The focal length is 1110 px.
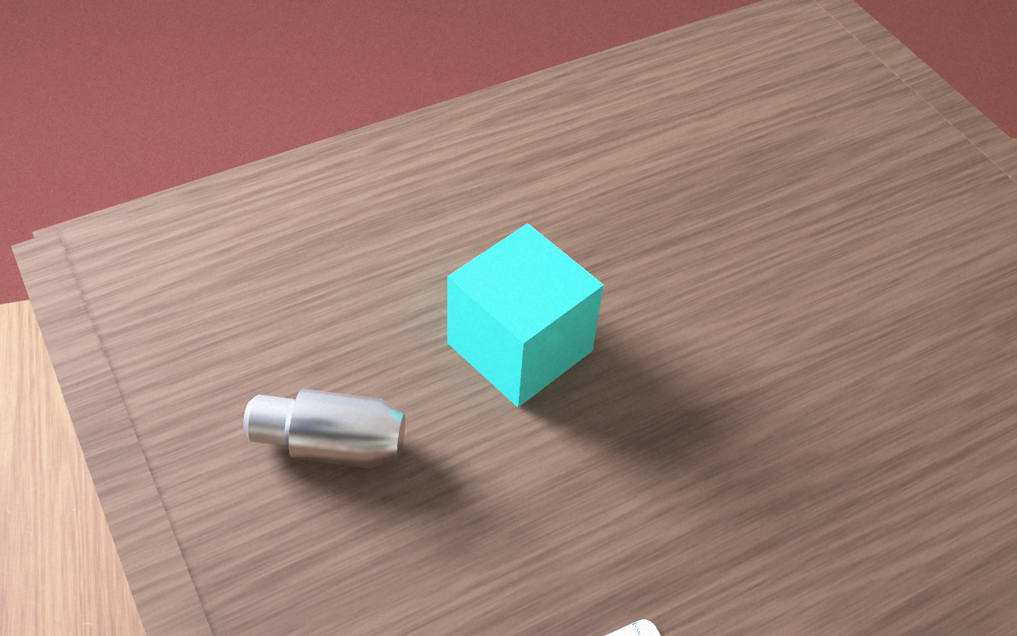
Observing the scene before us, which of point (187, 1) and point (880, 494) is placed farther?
point (187, 1)

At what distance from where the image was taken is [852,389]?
1.098 ft

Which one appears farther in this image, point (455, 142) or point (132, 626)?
point (132, 626)

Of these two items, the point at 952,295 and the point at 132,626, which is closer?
the point at 952,295

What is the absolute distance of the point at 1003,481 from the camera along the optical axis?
1.039 feet

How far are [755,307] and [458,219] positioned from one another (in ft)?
0.331

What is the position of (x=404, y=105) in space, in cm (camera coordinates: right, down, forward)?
(-16.4, -33.6, 175.8)

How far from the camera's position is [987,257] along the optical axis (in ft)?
1.215

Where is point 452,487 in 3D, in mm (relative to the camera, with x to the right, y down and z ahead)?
(-16, 47, 308)

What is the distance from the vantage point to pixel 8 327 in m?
0.653

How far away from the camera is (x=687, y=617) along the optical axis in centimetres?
28.8

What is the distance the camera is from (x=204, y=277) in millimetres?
351

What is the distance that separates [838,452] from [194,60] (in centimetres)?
166.6

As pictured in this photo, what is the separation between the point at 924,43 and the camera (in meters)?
1.910

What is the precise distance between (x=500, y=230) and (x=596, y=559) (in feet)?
0.395

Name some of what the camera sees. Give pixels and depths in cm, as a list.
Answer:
- plug [328,427]: 29.8 cm

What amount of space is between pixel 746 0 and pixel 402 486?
1821 mm

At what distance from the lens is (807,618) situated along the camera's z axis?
11.37 inches
